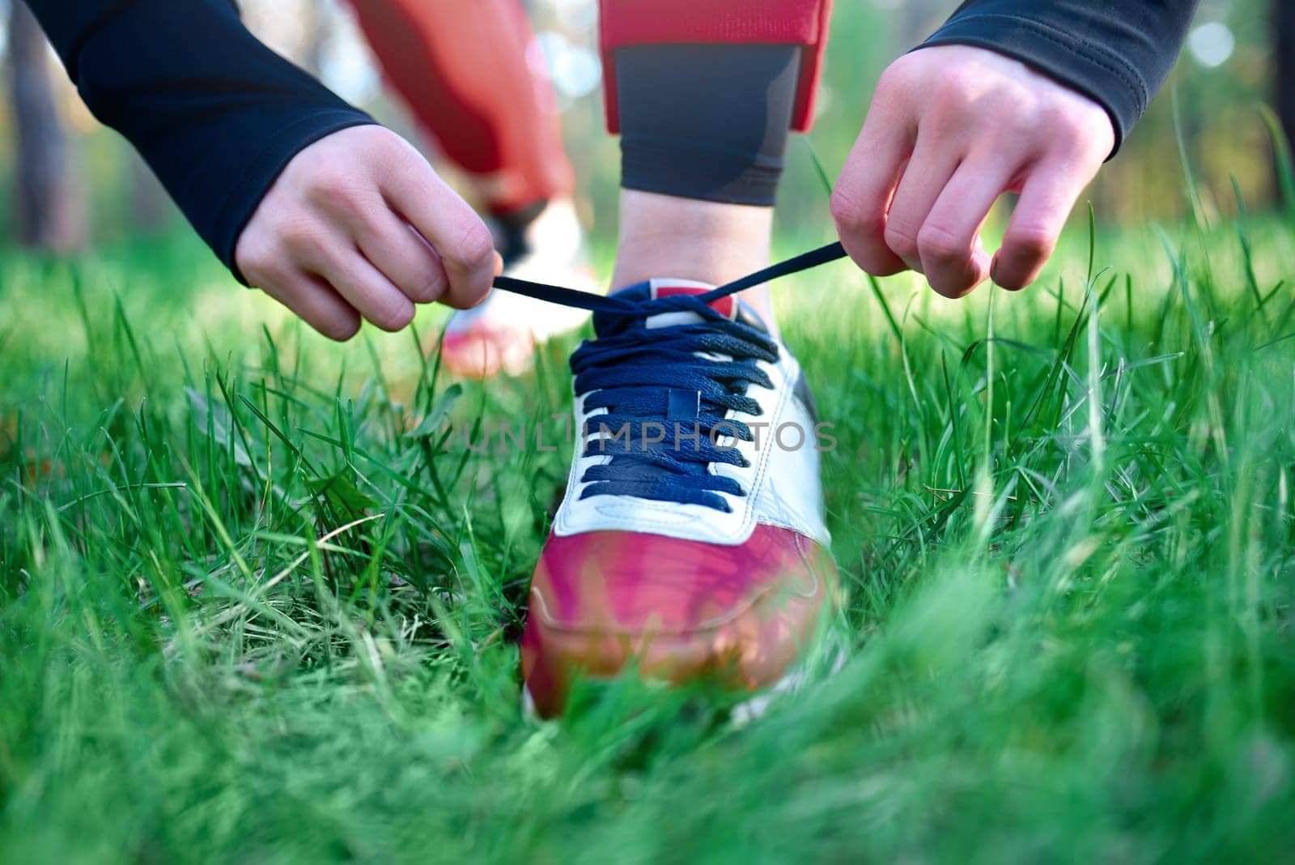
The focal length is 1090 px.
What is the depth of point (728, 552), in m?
0.359
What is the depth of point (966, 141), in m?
0.327
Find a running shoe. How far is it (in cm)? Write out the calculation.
Location: (685, 509)
Endpoints: (666, 680), (709, 287)
Span in the image = √((709 - 666)² + (680 - 287)²) = 395 px
Actual span ≈ 13.5 cm
Distance = focal length · actual span / span in the image = 1090 · 13.5 / 395 = 37.3 cm
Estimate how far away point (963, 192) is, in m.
0.328
